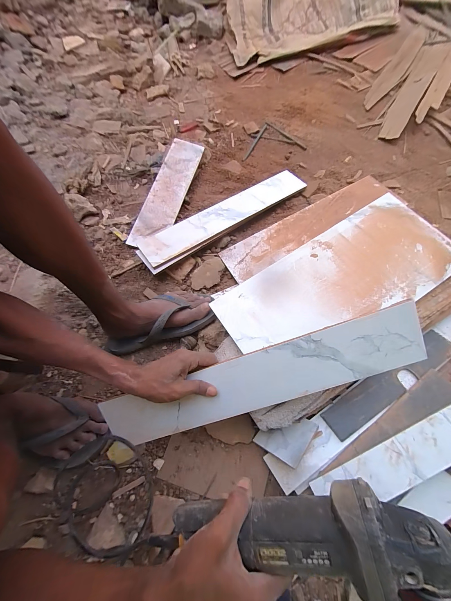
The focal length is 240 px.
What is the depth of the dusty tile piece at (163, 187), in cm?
68.7
